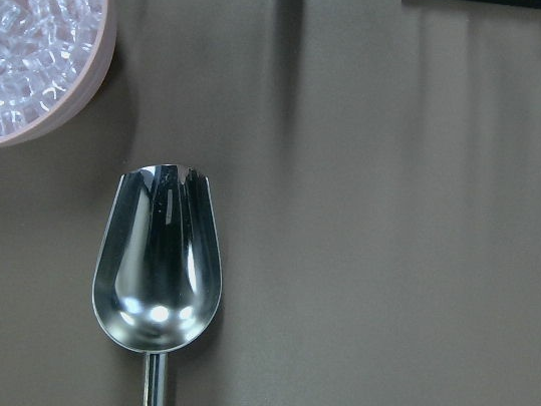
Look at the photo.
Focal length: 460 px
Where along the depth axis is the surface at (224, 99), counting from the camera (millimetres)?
392
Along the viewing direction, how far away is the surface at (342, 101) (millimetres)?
390
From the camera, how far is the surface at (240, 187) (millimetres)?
391
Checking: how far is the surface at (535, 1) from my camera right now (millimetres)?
381
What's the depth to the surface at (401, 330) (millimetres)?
385
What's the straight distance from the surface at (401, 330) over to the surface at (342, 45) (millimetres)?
244
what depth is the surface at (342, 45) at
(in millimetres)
391
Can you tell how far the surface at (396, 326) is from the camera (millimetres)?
385
